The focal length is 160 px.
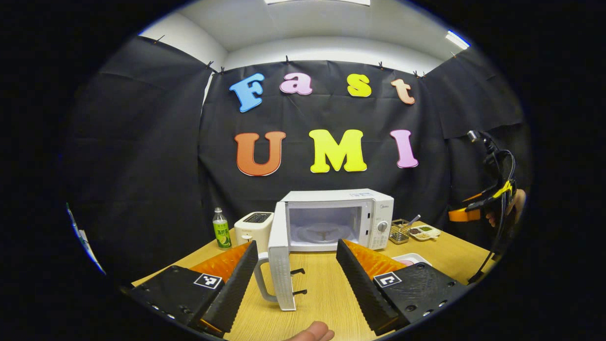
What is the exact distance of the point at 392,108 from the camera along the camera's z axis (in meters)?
0.949

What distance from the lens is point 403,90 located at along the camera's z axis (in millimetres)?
945

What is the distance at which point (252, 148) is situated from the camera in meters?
0.930

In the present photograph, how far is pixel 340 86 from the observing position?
97.6 cm

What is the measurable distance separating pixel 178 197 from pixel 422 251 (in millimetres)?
1235

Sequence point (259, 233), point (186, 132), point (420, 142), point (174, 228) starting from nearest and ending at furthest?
point (259, 233) < point (174, 228) < point (186, 132) < point (420, 142)

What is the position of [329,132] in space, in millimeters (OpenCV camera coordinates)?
(169, -272, 956)

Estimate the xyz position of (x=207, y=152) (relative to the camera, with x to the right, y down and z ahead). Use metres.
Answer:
(-0.628, -0.137, 0.893)

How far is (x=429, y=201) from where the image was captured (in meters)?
0.875

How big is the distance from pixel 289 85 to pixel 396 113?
0.813 m

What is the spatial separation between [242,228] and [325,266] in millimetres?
309

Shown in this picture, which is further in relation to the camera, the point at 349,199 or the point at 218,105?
the point at 218,105

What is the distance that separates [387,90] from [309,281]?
140.1 centimetres

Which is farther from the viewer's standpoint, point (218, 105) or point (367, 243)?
point (218, 105)

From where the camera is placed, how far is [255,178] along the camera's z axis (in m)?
0.913

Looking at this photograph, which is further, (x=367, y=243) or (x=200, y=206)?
(x=200, y=206)

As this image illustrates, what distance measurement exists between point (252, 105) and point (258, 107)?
2.15 inches

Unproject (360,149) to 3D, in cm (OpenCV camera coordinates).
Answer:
(36.7, -15.1, 94.6)

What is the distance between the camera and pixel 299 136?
95.4 centimetres

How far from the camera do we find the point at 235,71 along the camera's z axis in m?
0.977

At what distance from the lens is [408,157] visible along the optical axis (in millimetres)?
916

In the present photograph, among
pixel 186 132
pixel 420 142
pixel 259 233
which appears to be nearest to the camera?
pixel 259 233

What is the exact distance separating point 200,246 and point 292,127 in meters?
1.065
